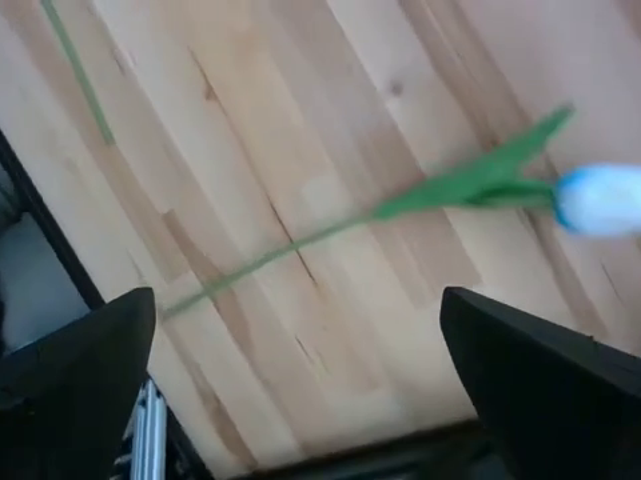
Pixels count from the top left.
Ignoring left-right and up-down, how far ahead of the fingers along the approach axis is the white bud (centimeters)? A rough figure will do.
Answer:
9 centimetres
how far to strafe and how far to raise or lower to aim at the white bud
(in centimeters) A rough figure will do.
Answer:
Right: 14 centimetres and up: 0 centimetres
